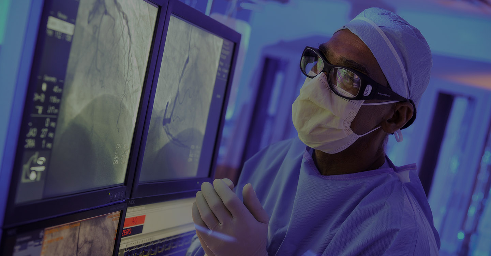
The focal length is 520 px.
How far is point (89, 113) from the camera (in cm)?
65.4
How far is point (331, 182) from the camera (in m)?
0.830
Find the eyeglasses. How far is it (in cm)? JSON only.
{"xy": [345, 79], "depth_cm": 80.2}
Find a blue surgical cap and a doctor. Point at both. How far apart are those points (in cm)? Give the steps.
Blue surgical cap: at (395, 50), depth: about 80.1 cm
Doctor: at (334, 157), depth: about 85.4 cm
Gap across the image: about 19.0 cm
Depth gap = 85.4 - 80.1 = 5.3 cm
Total distance = sqrt(gap across the image^2 + depth gap^2) = sqrt(19.0^2 + 5.3^2) = 19.7 cm
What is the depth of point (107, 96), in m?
0.672
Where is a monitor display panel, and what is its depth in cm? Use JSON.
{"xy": [186, 103], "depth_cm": 80.5}
